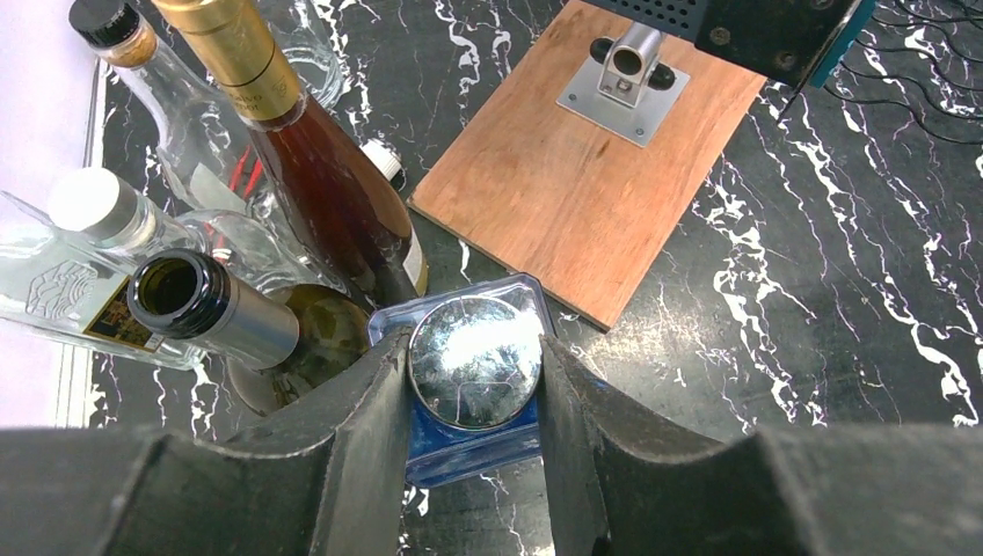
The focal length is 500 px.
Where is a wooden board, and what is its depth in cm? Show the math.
Pixel: (565, 202)
Opposite edges: (498, 87), (687, 205)
Size in the image = sqrt((687 - 498)^2 + (205 - 87)^2) = 223 px
True size ≈ 21.9 cm
Depth = focal length * true size / size in the image = 500 * 21.9 / 223 = 49.1 cm
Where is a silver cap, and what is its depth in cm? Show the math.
Pixel: (93, 202)
Opposite edges: (82, 233), (107, 170)
Size in the image = sqrt((107 - 82)^2 + (233 - 170)^2) = 68 px
True size ≈ 3.1 cm
Depth = focal length * true size / size in the image = 500 * 3.1 / 68 = 22.8 cm
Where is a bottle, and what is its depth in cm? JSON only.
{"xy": [288, 336], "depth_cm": 21.3}
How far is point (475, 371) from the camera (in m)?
0.128
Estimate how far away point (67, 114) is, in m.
0.530
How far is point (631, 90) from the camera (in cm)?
47.1
